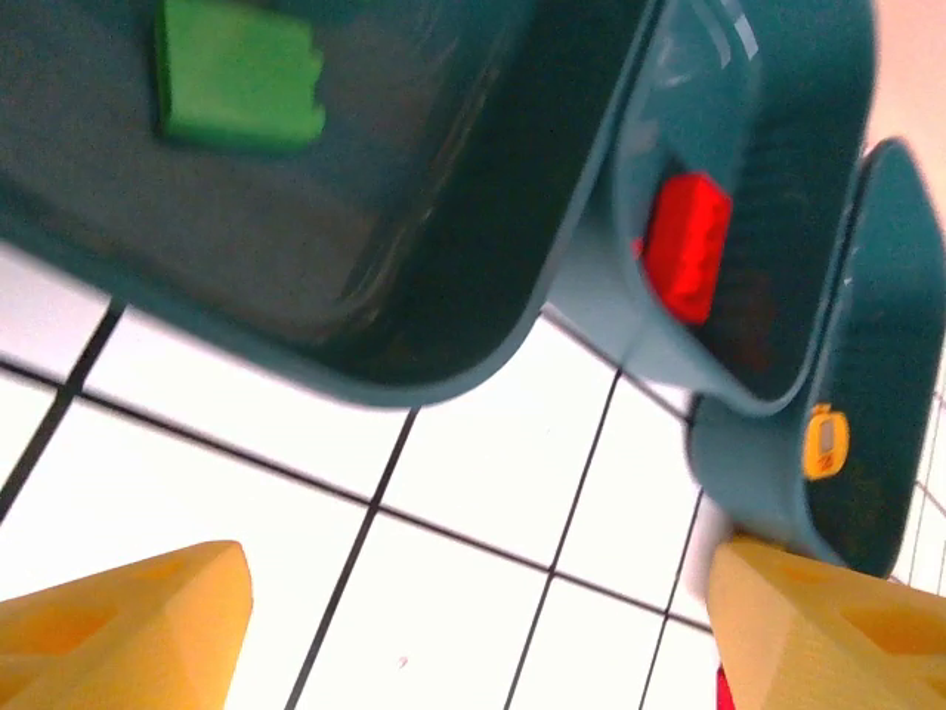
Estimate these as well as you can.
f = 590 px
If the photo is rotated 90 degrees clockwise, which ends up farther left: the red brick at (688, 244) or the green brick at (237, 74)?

the red brick

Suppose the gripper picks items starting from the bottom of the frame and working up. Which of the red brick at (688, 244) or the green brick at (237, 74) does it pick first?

the red brick

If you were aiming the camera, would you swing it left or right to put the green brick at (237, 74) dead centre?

left

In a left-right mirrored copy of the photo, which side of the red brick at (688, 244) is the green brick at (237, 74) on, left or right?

right

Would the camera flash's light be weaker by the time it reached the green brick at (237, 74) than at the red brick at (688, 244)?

no

